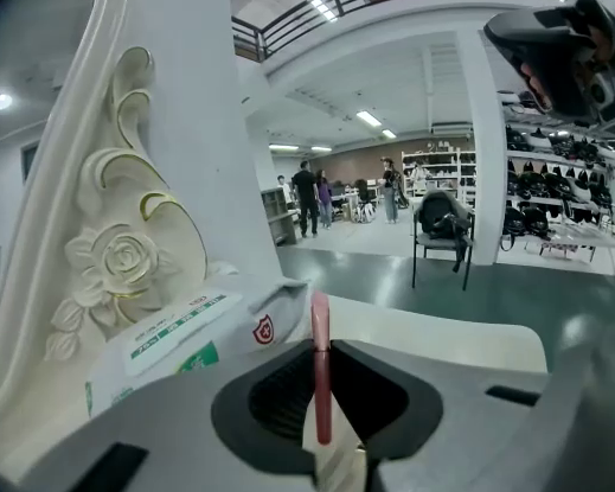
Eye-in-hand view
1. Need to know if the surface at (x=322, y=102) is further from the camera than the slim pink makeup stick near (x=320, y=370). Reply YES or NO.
YES
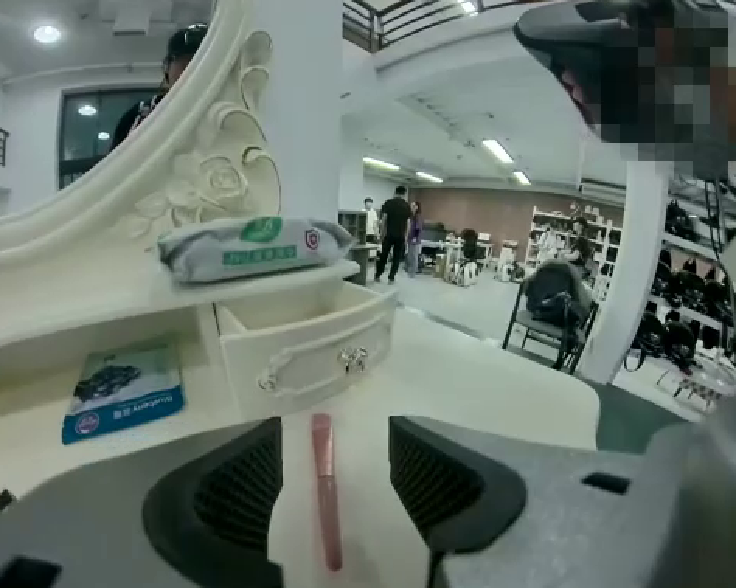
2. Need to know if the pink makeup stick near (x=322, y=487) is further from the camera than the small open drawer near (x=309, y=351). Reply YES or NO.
NO
